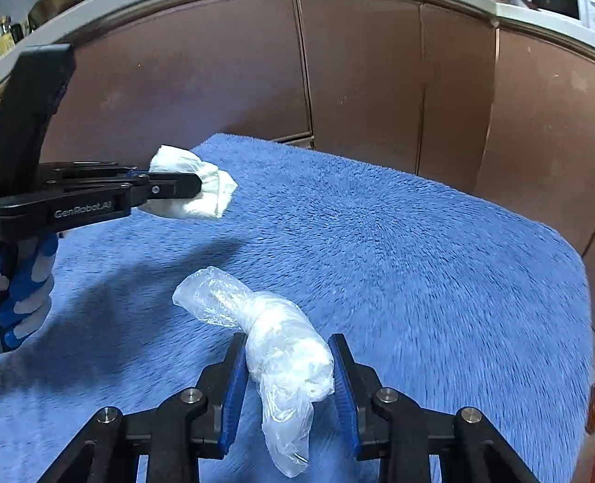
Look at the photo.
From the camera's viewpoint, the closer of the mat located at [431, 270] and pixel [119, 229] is the mat located at [431, 270].
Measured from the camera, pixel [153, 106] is 40.1 centimeters away.
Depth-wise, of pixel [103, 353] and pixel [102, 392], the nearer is pixel [102, 392].
